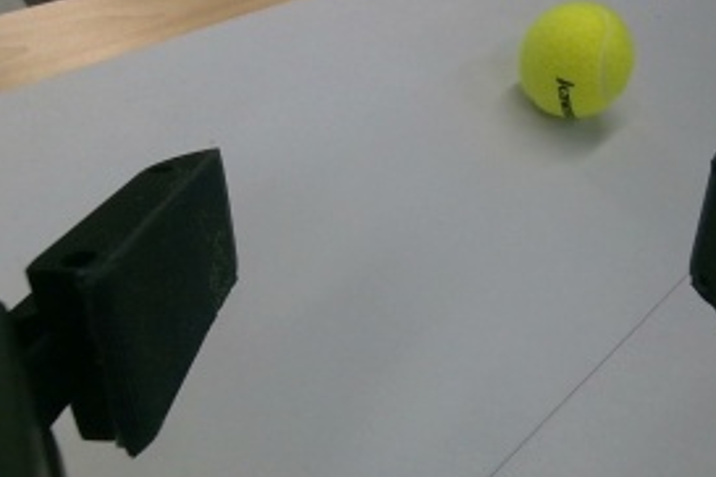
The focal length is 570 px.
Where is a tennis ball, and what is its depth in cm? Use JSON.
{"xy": [575, 48], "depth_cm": 30.8}
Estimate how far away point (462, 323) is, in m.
0.253
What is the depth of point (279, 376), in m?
0.226
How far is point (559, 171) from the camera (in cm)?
32.4
